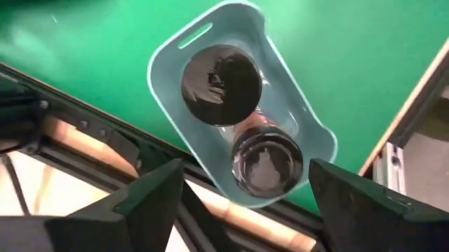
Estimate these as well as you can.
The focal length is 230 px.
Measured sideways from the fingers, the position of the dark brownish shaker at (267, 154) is 15 millimetres right.
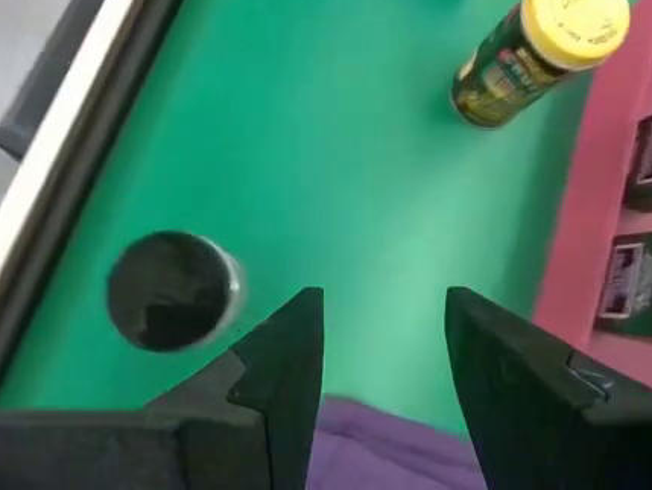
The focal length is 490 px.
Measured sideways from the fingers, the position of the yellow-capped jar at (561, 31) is 88 millimetres right.
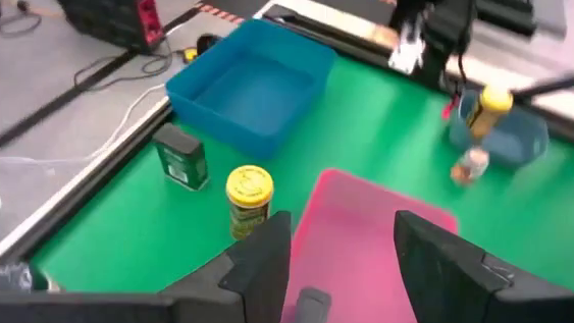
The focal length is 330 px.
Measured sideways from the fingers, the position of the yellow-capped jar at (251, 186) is 78 millimetres left.
